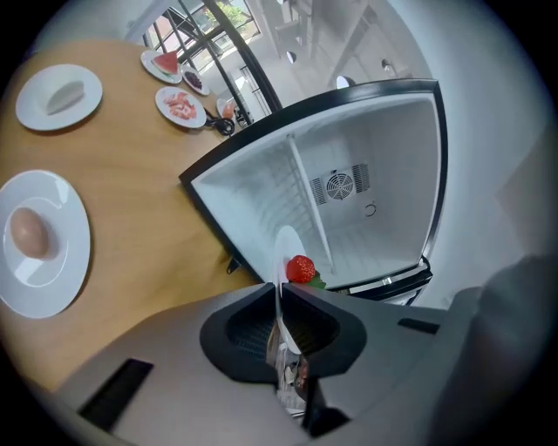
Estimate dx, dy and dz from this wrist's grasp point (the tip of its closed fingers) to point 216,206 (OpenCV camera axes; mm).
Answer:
(-125, -81, 131)

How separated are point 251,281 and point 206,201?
9.98 inches

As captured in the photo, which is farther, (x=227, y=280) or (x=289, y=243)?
(x=227, y=280)

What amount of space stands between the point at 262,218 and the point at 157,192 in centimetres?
28.5

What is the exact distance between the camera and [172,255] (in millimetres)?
181

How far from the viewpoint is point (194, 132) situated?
0.925ft

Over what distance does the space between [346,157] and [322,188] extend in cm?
11.6

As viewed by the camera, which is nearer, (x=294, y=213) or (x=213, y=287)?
(x=213, y=287)

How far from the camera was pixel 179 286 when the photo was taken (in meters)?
0.175

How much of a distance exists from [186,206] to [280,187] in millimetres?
265

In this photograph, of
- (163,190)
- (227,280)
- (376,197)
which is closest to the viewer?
(163,190)

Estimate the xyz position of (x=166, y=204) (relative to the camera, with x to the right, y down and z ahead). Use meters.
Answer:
(-0.195, -0.028, 0.191)

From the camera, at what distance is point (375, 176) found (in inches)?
13.09

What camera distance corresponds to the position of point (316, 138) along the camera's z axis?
308 mm

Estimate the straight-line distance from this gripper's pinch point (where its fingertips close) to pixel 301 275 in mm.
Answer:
23

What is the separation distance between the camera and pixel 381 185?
33.5 cm

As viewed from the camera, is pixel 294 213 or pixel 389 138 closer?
pixel 389 138

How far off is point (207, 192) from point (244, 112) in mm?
804

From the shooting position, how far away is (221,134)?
1.313 feet

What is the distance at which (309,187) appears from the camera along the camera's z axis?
215 millimetres

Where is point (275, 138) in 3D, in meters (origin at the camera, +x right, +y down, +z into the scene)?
(-0.003, -0.107, 0.155)

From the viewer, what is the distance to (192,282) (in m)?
0.200

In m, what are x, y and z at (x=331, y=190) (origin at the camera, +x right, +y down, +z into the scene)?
(0.163, -0.089, 0.371)

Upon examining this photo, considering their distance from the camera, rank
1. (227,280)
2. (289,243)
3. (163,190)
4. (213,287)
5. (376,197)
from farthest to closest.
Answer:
1. (376,197)
2. (227,280)
3. (213,287)
4. (163,190)
5. (289,243)

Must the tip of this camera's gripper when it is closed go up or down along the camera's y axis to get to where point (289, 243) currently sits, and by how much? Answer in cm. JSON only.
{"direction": "up", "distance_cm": 2.7}

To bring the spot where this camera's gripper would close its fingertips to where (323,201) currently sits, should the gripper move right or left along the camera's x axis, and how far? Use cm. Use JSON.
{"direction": "right", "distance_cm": 14.2}

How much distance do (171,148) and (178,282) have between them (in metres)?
0.265
